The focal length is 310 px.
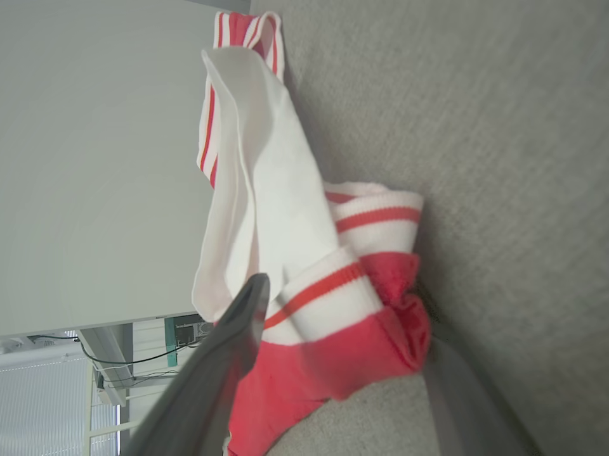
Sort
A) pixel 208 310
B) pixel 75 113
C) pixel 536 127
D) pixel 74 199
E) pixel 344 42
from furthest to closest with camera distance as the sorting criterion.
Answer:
pixel 74 199 > pixel 75 113 > pixel 208 310 > pixel 344 42 > pixel 536 127

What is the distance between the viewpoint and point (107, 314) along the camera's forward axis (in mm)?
920

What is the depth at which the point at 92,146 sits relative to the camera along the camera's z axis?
0.612 meters

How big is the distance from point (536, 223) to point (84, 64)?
2.157ft

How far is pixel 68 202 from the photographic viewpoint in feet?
2.220

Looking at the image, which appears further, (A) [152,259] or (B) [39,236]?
(A) [152,259]

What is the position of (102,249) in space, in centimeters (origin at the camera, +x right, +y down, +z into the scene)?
(-48.2, 5.2, 77.8)

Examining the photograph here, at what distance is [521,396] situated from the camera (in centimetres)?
6.2

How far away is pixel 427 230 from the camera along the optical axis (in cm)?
8.4

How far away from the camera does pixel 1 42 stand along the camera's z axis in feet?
1.520

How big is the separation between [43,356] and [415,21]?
1.409 meters

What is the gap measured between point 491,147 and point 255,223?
0.299ft

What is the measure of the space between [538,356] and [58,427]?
2.336 metres

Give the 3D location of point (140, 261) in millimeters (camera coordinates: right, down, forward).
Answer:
(-421, 87, 836)

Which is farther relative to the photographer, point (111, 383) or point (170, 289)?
point (111, 383)

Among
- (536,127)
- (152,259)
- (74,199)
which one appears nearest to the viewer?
(536,127)

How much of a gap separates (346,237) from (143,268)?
0.891 meters

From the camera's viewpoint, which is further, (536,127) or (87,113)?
(87,113)

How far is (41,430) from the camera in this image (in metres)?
1.640

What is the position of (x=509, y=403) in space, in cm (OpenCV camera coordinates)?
(4.5, 3.9, 6.4)

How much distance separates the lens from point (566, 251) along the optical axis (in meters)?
0.053

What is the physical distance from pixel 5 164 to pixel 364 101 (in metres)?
0.754

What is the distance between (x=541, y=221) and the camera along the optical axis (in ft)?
0.185
